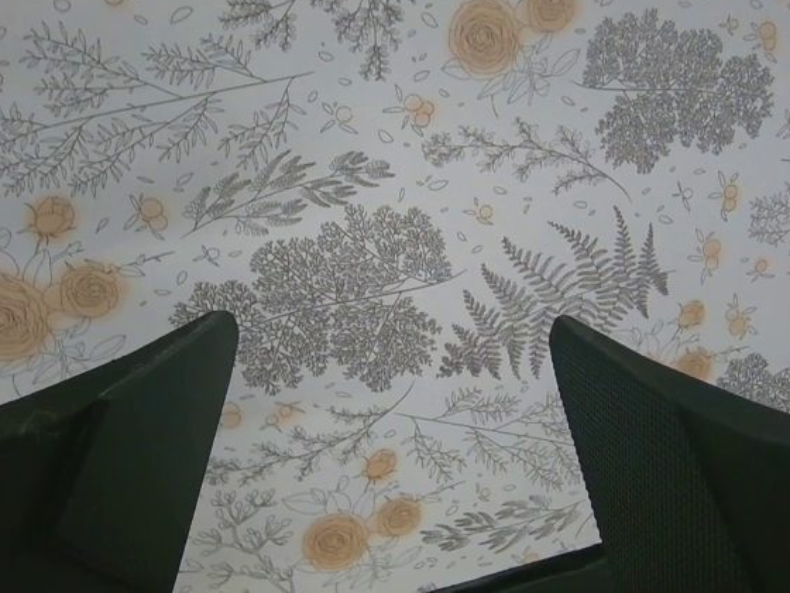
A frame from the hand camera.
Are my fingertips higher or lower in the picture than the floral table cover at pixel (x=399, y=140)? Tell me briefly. In the picture, the fingertips appear lower than the floral table cover at pixel (x=399, y=140).
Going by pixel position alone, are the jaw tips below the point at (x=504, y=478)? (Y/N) N.
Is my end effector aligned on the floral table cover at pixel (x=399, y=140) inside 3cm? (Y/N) N
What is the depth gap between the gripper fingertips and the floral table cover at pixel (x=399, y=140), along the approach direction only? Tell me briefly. 15.2cm more.
